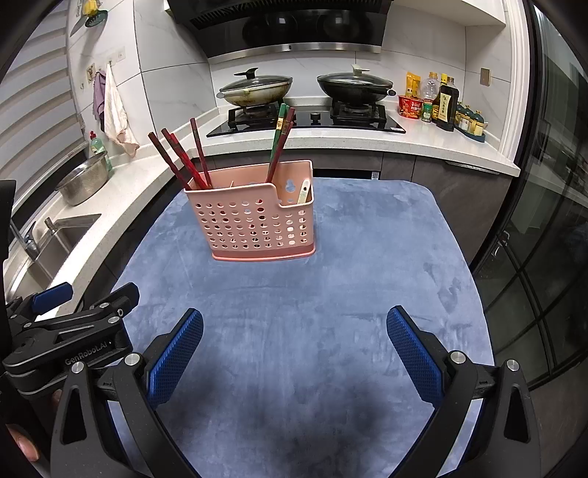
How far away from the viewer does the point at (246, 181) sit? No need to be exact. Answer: ~14 inches.
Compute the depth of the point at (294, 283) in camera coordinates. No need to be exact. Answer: ~14 inches.
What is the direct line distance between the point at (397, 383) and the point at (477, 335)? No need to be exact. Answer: ~6 inches.
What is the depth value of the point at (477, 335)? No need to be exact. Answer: ~10 inches.
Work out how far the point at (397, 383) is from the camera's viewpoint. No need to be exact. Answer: ~9 inches.
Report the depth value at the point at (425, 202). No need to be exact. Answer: ~19 inches.
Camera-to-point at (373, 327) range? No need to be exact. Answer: ~11 inches.
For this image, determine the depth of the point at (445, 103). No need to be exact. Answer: ~28 inches.
